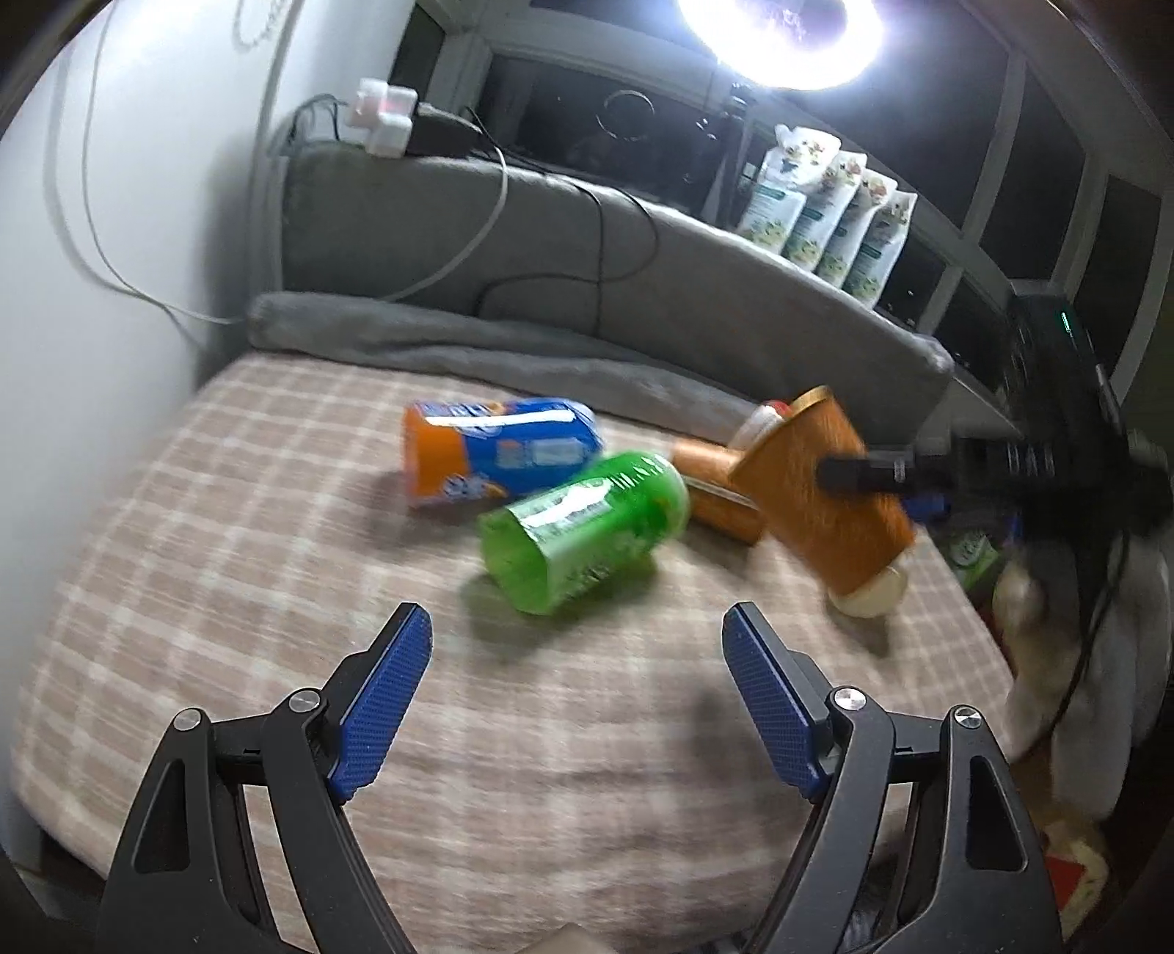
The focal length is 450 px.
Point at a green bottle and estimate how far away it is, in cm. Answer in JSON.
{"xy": [548, 548], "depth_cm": 21.2}
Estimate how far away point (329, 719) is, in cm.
6.7
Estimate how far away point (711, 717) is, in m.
0.220
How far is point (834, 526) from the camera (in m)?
0.180
